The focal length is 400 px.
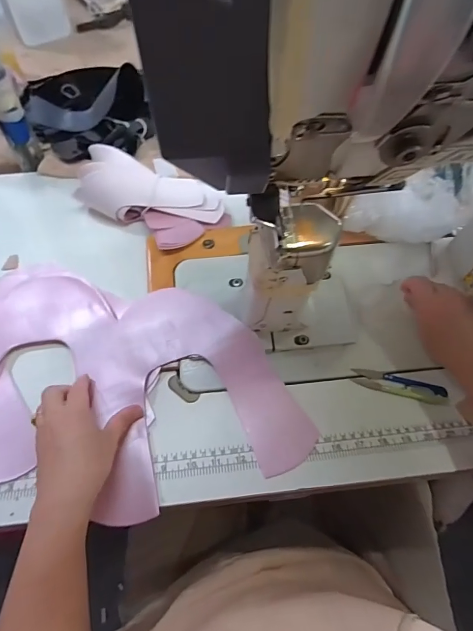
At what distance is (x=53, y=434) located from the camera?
1.238ft

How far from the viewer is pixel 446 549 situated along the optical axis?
1.02m

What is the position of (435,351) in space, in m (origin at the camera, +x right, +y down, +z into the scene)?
(0.218, 0.040, 0.441)

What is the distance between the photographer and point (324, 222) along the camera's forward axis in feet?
1.14

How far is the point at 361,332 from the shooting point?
489 mm

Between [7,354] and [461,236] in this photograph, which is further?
[461,236]

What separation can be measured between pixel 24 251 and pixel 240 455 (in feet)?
1.35

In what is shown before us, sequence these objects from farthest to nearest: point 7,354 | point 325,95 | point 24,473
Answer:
point 7,354, point 24,473, point 325,95

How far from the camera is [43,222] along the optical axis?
601 mm

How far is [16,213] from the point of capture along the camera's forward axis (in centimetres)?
60.8

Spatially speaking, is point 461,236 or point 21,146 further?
point 21,146

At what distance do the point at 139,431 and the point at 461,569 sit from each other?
99.9 centimetres

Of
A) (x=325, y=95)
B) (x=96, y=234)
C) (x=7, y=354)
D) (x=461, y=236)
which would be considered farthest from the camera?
(x=96, y=234)

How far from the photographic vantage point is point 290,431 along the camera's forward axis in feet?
1.43

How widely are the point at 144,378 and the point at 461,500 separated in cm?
51.2

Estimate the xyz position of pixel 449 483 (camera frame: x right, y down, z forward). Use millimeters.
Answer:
(317, 250, 600)

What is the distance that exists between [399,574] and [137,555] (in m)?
0.33

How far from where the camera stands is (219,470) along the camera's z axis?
0.42 m

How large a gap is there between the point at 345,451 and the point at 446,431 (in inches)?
4.44

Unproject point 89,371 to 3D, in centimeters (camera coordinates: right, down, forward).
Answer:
(-16.7, 6.4, 46.1)

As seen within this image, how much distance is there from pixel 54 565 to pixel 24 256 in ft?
1.32

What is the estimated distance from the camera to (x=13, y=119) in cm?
59.3

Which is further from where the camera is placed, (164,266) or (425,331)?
(164,266)
